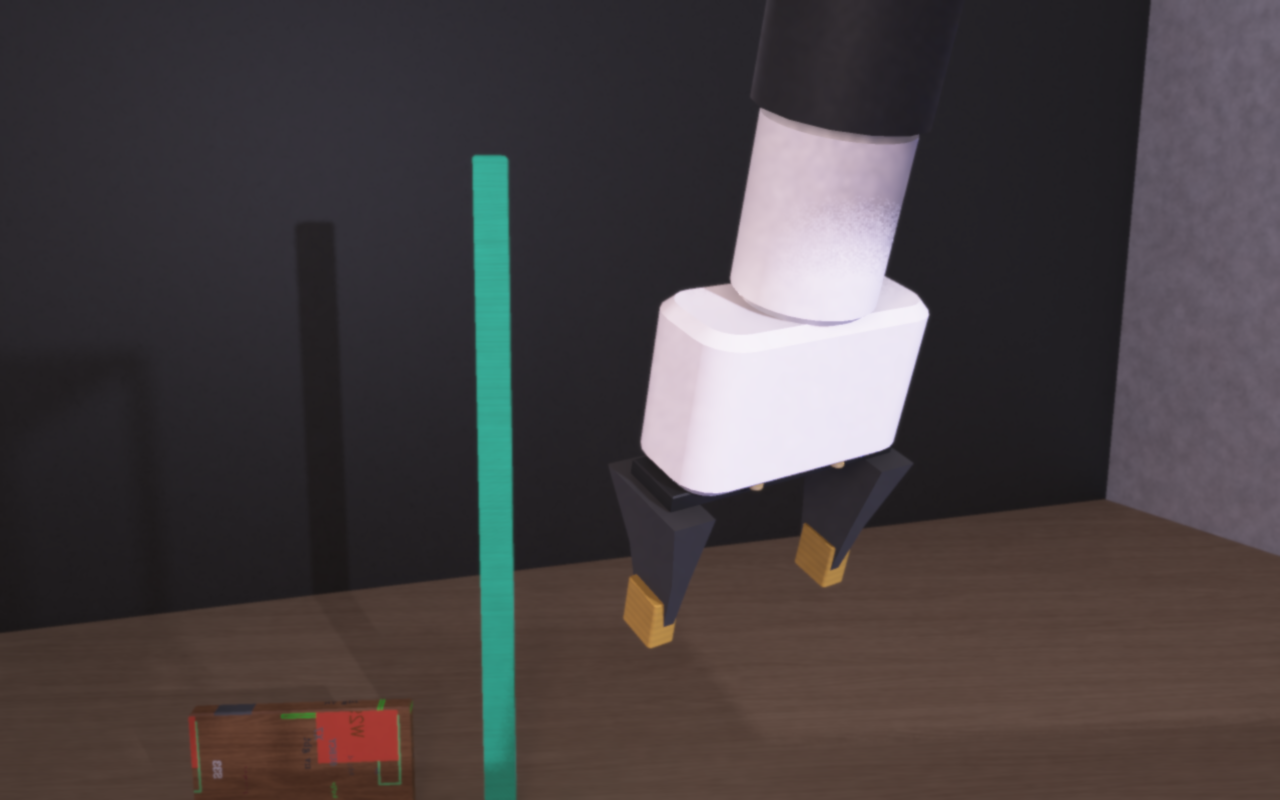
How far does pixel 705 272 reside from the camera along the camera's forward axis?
147.14 inches

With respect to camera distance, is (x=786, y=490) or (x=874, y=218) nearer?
(x=874, y=218)

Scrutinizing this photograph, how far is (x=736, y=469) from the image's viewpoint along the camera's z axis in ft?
1.020

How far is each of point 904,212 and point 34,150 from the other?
290.7cm

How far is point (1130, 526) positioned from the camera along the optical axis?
167.14 inches

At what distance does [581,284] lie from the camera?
3.572 meters

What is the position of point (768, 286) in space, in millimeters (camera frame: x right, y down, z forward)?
(37, -32, 299)

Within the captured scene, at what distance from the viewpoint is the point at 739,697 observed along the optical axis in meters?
2.718

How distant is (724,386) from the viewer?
294 millimetres

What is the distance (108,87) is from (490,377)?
184.3 centimetres

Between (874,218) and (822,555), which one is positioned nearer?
(874,218)

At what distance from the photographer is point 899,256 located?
158.73 inches

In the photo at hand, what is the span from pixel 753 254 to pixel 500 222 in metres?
1.570

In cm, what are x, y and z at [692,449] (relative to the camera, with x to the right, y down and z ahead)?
(1.5, 1.4, 30.7)

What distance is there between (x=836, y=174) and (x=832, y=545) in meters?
0.154

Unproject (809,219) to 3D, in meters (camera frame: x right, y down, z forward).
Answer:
(0.046, -0.049, 0.285)

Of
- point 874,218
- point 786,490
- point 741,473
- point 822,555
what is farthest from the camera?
point 786,490

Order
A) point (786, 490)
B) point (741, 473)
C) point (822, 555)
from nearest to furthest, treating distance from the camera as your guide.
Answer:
point (741, 473), point (822, 555), point (786, 490)

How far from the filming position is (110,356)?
10.069 ft

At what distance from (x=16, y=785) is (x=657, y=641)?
8.120 feet

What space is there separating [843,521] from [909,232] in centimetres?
384.3

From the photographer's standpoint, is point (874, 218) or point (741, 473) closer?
point (874, 218)

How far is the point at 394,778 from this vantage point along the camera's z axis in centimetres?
206.0
